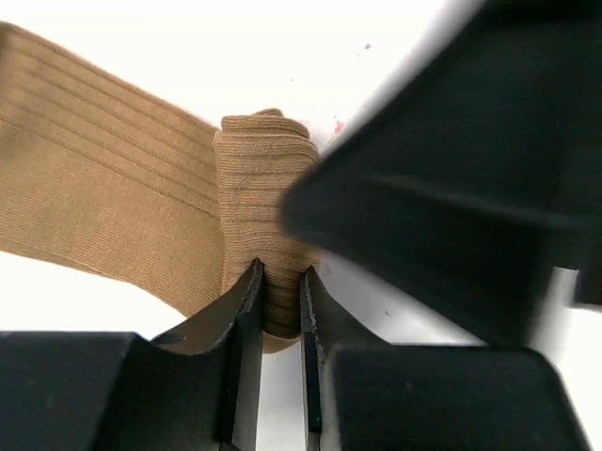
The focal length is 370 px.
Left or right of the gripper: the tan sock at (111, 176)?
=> left
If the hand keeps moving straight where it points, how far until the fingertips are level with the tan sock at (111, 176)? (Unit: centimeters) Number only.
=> 3.6
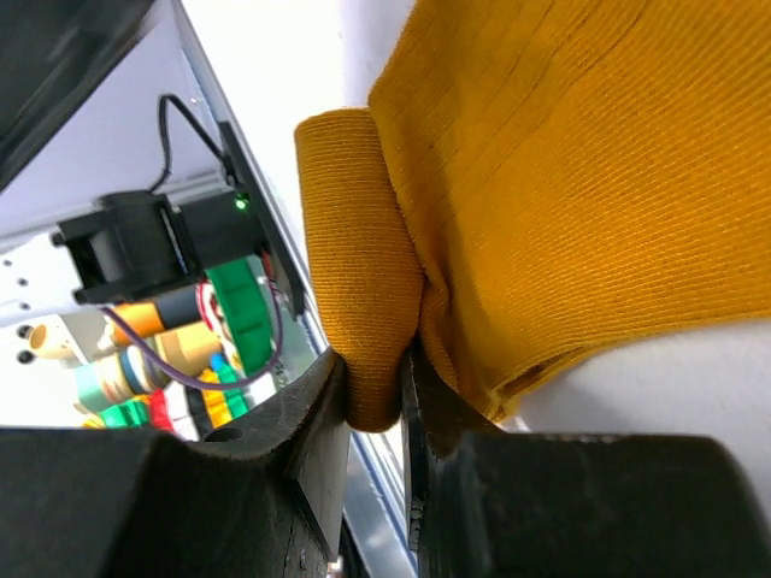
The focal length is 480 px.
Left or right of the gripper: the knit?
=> right
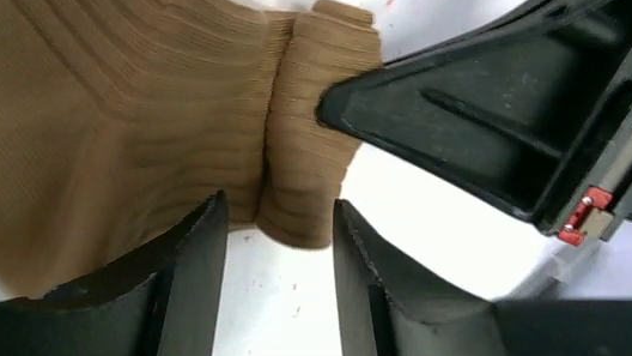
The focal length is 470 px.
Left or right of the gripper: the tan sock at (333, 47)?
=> right
